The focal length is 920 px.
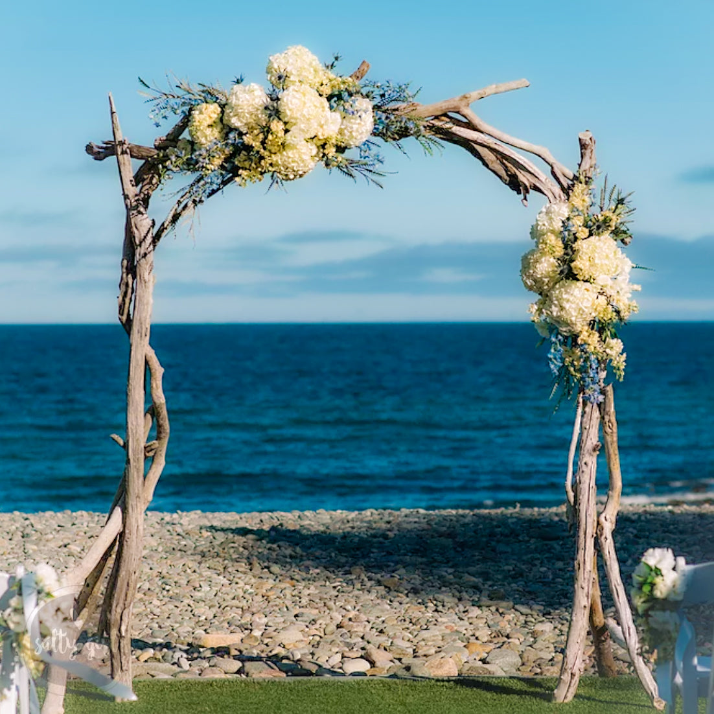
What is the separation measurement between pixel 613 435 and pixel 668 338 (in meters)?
77.0

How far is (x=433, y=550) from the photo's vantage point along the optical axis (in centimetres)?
823

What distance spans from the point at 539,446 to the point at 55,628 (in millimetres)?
20241

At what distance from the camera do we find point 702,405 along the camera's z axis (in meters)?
31.7

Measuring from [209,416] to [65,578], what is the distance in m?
24.8

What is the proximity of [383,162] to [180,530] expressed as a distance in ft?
19.3

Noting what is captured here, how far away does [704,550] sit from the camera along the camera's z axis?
8336 mm

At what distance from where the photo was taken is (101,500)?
17.3 metres

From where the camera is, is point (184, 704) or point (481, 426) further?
point (481, 426)

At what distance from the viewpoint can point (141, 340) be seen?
4.21m

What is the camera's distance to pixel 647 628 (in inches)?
132

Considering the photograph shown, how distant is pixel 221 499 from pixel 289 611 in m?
10.5

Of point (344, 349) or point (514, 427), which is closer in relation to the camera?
point (514, 427)

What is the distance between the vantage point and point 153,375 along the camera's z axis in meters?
4.32

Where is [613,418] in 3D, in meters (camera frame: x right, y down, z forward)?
(1.23, 0.30, 4.45)

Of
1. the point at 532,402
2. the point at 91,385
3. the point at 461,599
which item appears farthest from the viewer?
the point at 91,385

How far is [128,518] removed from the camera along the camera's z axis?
427cm

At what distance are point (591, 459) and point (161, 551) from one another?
5.11 metres

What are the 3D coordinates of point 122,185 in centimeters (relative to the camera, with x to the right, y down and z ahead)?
(-108, -79, 425)

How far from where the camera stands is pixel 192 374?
4150 centimetres

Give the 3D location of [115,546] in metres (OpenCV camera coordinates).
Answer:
(-1.16, 0.91, 4.42)

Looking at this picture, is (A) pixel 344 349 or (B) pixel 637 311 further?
(A) pixel 344 349

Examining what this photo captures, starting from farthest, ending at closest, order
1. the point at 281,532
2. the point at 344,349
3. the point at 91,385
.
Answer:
the point at 344,349 → the point at 91,385 → the point at 281,532
